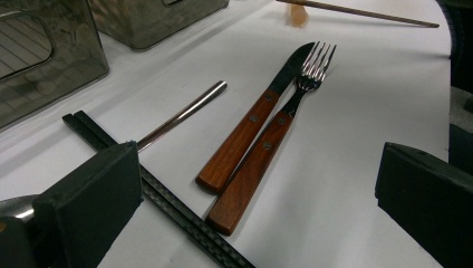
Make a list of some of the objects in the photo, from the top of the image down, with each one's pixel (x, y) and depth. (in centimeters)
1. gray translucent plastic bin: [138, 25], 20.4 cm
2. gray translucent plastic bin: [50, 50], 15.1 cm
3. knife with wooden handle: [216, 172], 14.3 cm
4. fork with wooden handle: [228, 210], 12.9 cm

